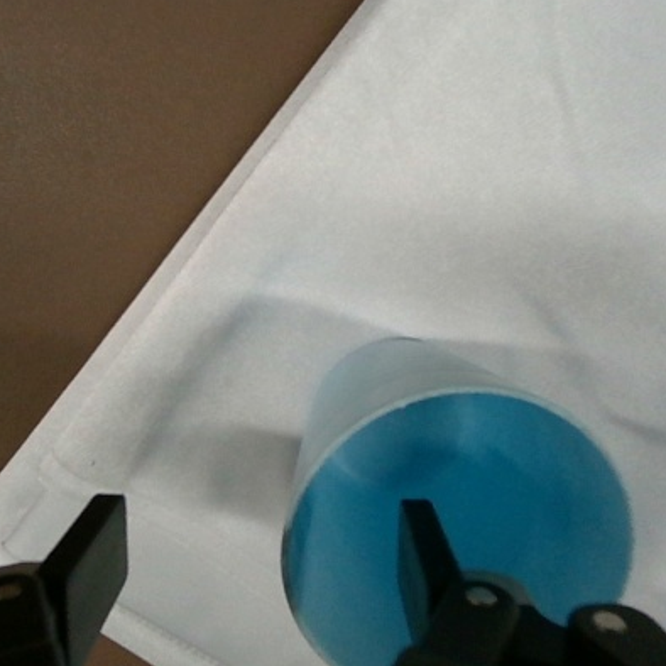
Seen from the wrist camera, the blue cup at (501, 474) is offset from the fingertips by 70 mm right.
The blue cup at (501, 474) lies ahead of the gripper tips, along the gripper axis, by 34 mm.
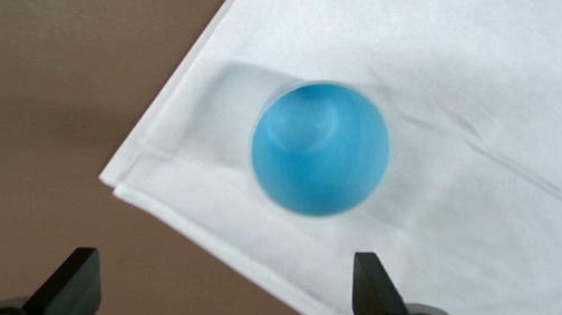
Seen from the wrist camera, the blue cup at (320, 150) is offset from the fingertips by 57 mm right.
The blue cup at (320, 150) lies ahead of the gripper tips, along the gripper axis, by 149 mm.
